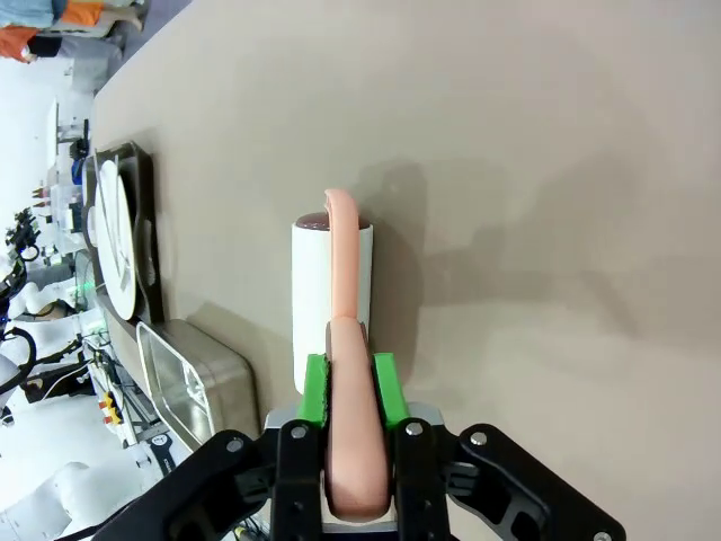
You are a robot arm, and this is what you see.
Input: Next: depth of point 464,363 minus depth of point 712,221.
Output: 3.6 inches
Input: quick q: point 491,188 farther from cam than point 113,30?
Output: no
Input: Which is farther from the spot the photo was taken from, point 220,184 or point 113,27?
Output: point 113,27
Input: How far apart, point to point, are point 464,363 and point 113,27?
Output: 205.4 inches
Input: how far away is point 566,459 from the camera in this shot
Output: 6.8 inches
